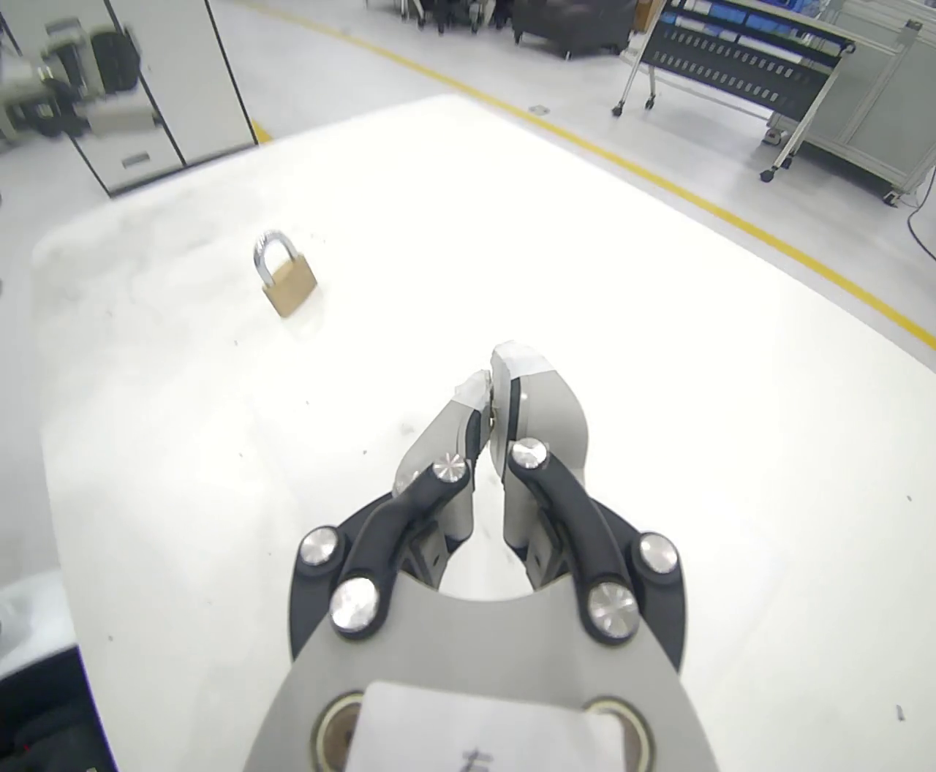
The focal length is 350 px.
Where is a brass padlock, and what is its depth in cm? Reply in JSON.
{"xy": [290, 282], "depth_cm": 27.7}
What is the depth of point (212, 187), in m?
0.392
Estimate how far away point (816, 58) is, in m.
1.483
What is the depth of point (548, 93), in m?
2.540
